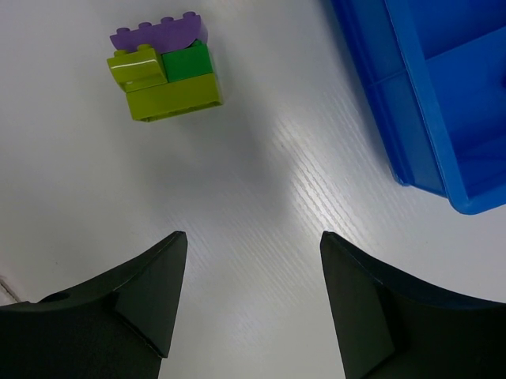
(1) Suppose the yellow-green brick at column 155, row 103 gets flicked horizontally so it leaves the picture as soon as possible. Does it go right or left?
Solution: left
(2) Would the yellow-green brick at column 155, row 103 be in the half of this photo touching the neighbouring image if the neighbour went on the right?
Solution: no
(3) Does the clamped green brick at column 137, row 70 appear somewhere other than right of the photo's centre?
Solution: yes
